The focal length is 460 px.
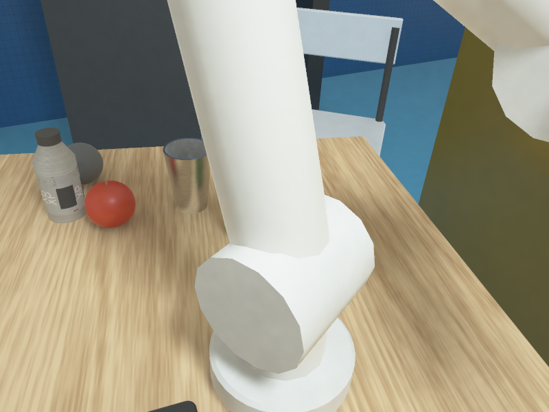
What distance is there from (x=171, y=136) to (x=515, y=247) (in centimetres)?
169.2

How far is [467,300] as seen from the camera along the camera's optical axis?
558 millimetres

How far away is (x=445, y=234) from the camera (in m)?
0.973

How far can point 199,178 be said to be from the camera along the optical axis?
2.124 ft

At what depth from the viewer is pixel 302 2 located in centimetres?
214.6

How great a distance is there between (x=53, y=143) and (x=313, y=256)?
419 mm

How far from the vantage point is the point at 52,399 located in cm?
42.8

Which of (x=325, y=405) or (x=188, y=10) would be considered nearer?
(x=188, y=10)

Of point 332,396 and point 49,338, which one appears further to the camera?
point 49,338

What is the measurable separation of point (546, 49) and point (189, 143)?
48.4 cm

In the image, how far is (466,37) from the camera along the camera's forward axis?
0.851 m

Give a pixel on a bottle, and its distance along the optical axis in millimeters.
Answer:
(58, 177), 611 millimeters

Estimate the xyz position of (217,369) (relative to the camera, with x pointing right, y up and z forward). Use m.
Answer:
(-0.053, -0.151, 0.424)

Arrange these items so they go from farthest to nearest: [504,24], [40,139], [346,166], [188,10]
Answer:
1. [346,166]
2. [40,139]
3. [504,24]
4. [188,10]

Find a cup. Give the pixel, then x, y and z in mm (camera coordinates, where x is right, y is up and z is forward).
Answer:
(188, 174), at (-119, 44, 635)

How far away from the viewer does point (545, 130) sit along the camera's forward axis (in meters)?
0.323

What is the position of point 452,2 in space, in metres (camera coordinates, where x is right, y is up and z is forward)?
(0.118, 0.135, 0.303)

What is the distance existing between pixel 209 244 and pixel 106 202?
0.481ft

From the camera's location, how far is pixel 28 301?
52.8cm
